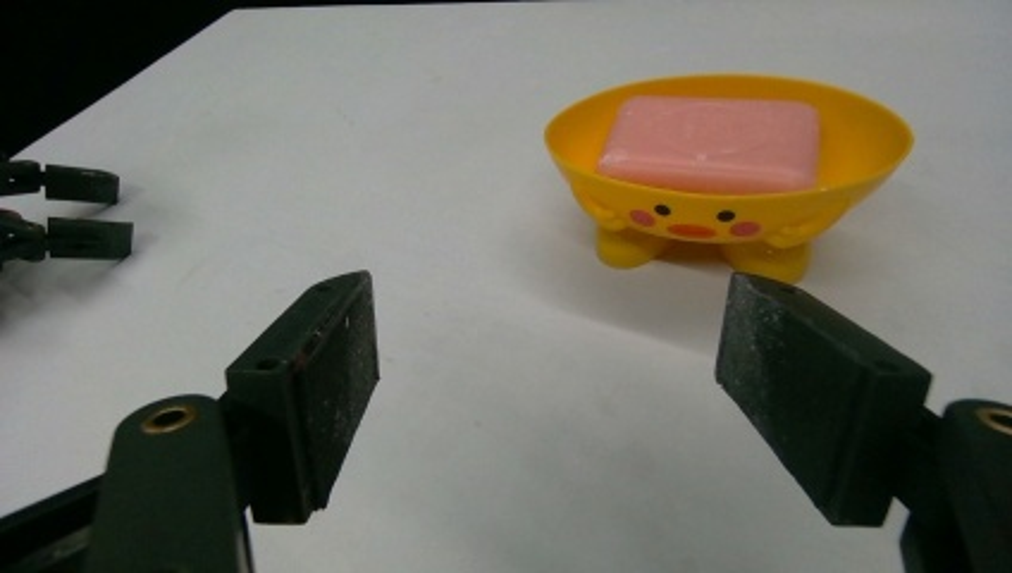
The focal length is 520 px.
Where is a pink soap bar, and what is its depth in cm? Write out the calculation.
Pixel: (690, 144)
Edges: (608, 141), (818, 148)
Apparent size = √((818 - 608)² + (148 - 141)²) = 210 px
Physical size ≈ 7.3 cm
Distance from the camera = focal length · physical size / apparent size = 520 · 7.3 / 210 = 18.1 cm
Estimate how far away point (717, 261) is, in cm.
22.4
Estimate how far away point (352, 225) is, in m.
0.30
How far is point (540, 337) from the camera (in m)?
0.22
